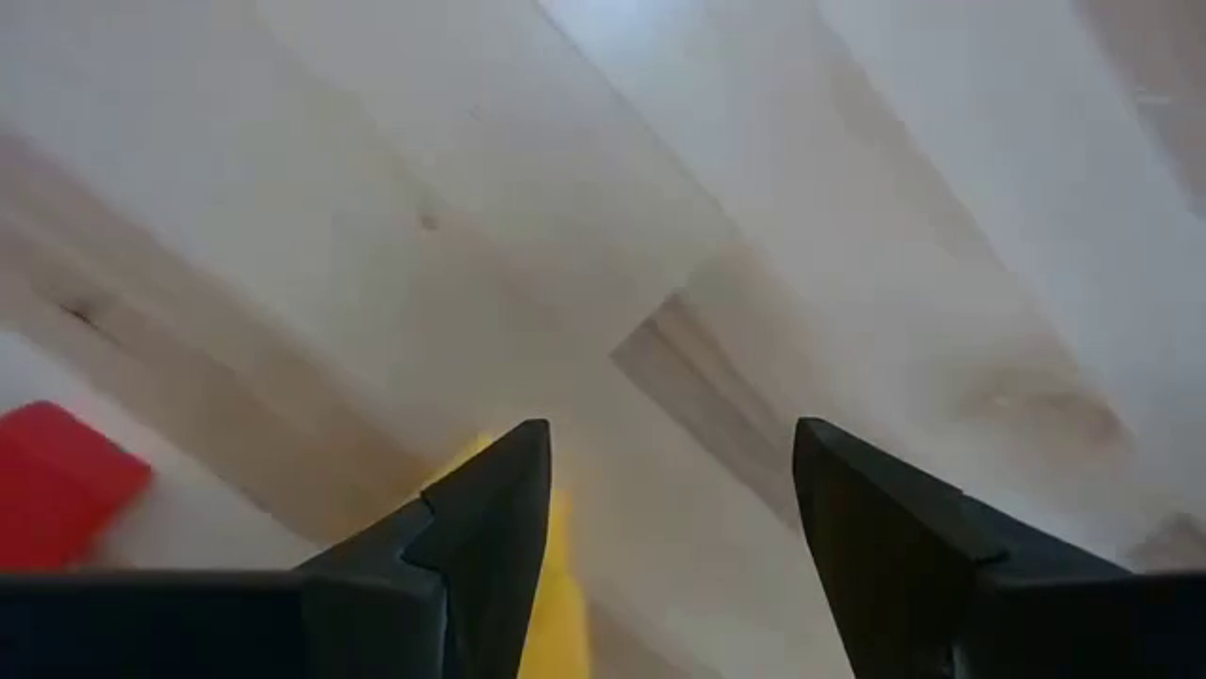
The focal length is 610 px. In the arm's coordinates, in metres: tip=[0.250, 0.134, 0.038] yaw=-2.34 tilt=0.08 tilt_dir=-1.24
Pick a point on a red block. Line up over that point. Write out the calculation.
Red block: pixel (72, 478)
Where the gripper would land: (649, 370)
Error right in the picture ~ -0.129 m
Error up in the picture ~ -0.018 m
Picture right, in the arm's axes = (cos(yaw), sin(yaw)) = (cos(-2.34), sin(-2.34)) = (-0.696, -0.718)
Picture up, in the arm's axes = (-sin(yaw), cos(yaw)) = (0.718, -0.696)
Move = error right * picture right + error up * picture up = -0.129 * (-0.696, -0.718) + (-0.018) * (0.718, -0.696) = (0.077, 0.105) m
New position = tip + move = (0.250, 0.134) + (0.077, 0.105) = (0.327, 0.239) m
Distance to move = sqrt(0.077**2 + 0.105**2) = 0.130 m
Lined up before the move (within 0.02 m)? 0.130 >= 0.02, so no
